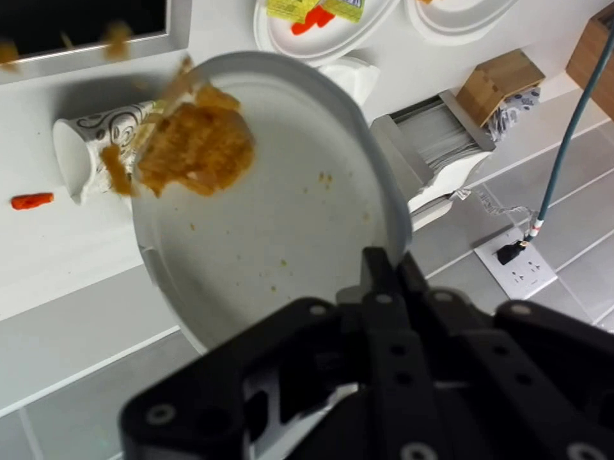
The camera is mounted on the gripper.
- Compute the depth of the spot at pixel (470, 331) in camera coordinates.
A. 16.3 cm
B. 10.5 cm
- B.
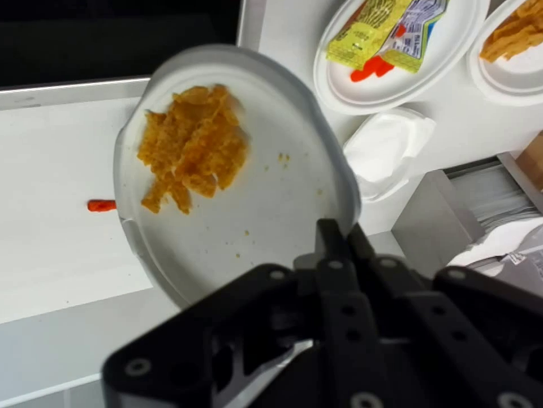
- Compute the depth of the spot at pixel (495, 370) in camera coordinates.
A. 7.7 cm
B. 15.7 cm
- A.
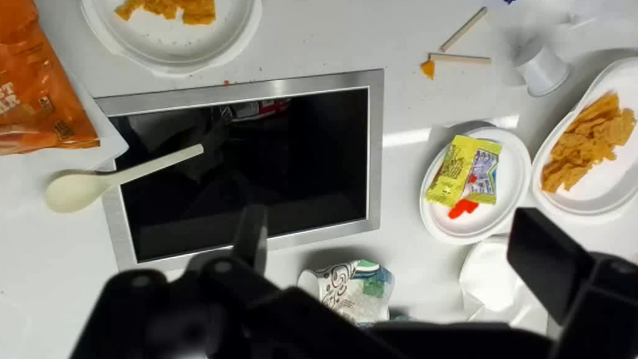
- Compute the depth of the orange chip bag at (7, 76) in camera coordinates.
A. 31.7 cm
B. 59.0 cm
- A.
